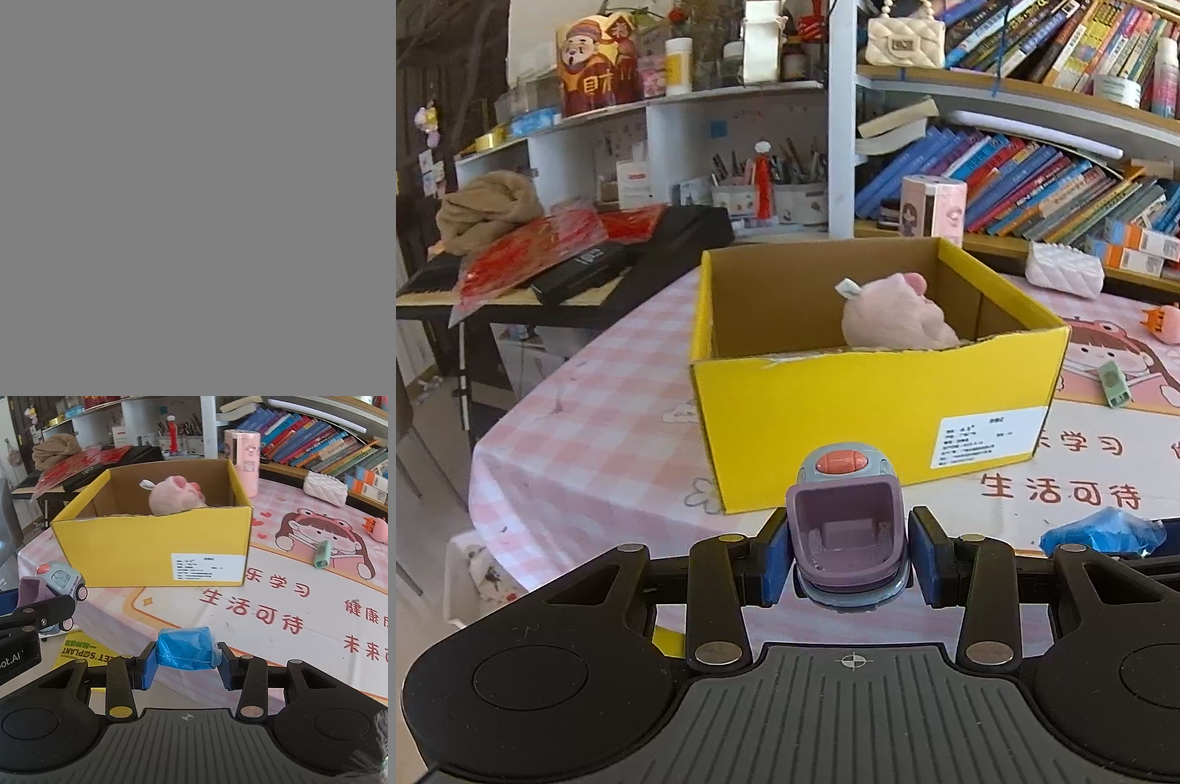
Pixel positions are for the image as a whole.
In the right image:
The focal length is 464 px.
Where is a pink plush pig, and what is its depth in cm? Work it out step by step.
Location: (897, 320)
Opposite edges: (841, 319), (941, 308)
Apparent span = sqrt((941 - 841)^2 + (319 - 308)^2) = 101 px
Physical span ≈ 7.5 cm
Distance from the camera = focal length * physical span / apparent span = 464 * 7.5 / 101 = 34.5 cm
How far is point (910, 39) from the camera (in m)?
0.544
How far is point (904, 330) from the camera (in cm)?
33.1
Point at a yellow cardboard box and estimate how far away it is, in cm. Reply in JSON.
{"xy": [873, 413], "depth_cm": 27.7}
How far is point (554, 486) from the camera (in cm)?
31.6
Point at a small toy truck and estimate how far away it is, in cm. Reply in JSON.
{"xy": [846, 524], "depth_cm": 14.0}
